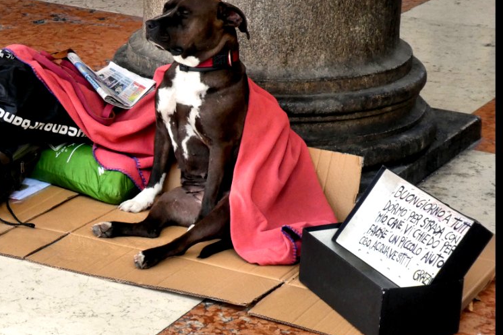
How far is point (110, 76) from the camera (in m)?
3.877
